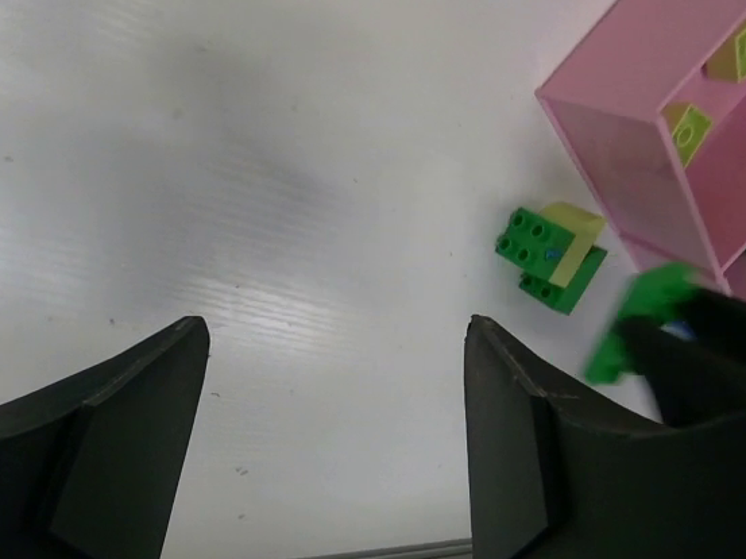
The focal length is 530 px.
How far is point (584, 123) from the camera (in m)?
0.275
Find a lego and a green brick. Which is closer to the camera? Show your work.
Lego: pixel (653, 295), depth: about 21.9 cm
Green brick: pixel (533, 241), depth: about 30.5 cm
Depths: 21.9 < 30.5
Closer: lego
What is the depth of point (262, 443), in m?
0.314
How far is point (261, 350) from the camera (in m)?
0.283
